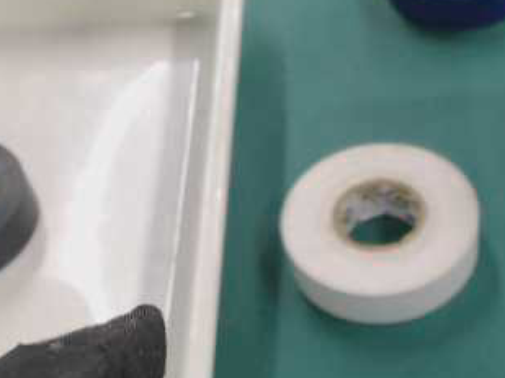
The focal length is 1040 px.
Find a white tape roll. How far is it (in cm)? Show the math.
Location: (399, 280)
Endpoints: (281, 234), (478, 234)
Span in the image = 478 - 281 = 197 px
Actual span ~ 7.4 cm
Distance from the camera = focal length * actual span / span in the image = 1040 * 7.4 / 197 = 39.1 cm
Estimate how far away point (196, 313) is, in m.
0.351
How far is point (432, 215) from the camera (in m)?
0.394
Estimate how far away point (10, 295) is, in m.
0.414
